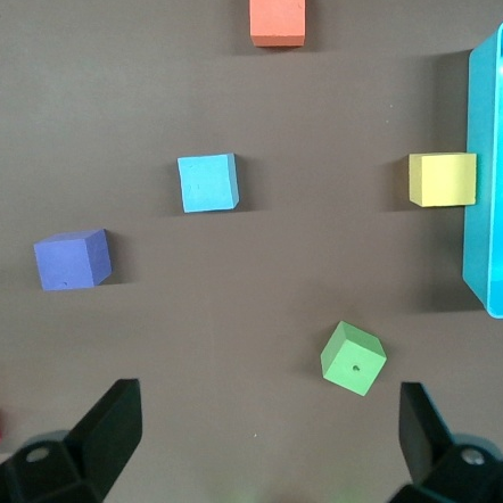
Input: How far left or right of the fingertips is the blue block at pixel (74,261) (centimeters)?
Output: Left by 25.8 cm.
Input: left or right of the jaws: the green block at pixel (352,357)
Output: Right.
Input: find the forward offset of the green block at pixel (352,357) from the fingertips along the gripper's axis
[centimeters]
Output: 37.4 cm.
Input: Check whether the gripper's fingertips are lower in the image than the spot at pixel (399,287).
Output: Yes.
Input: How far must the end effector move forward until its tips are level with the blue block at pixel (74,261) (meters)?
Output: 0.360 m.
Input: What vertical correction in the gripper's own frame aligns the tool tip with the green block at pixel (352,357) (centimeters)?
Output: Down by 14.3 cm.
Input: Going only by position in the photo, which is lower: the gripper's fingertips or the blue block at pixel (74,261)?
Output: The gripper's fingertips.
